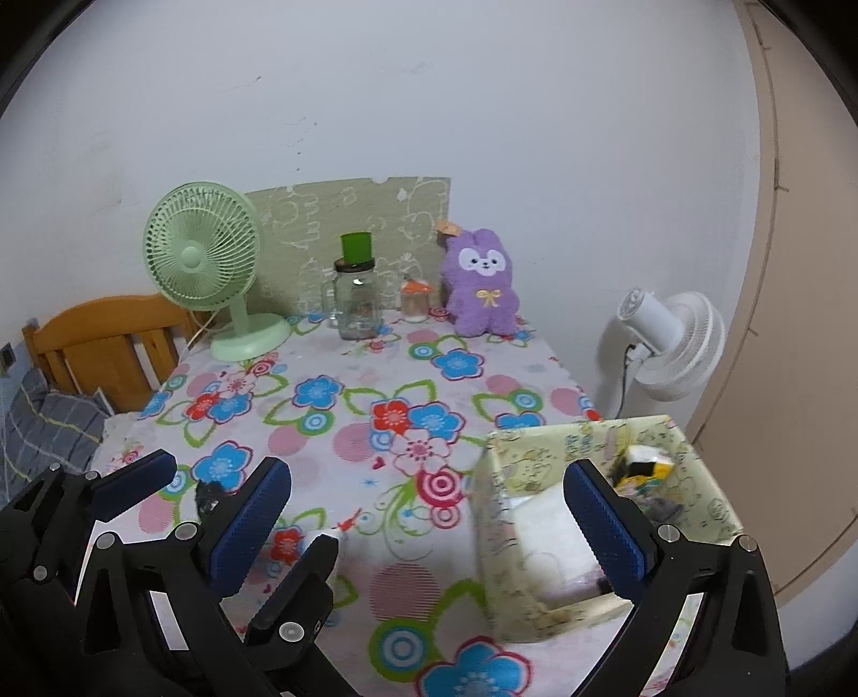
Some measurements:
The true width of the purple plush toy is 127 mm.
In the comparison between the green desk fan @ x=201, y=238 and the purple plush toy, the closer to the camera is the green desk fan.
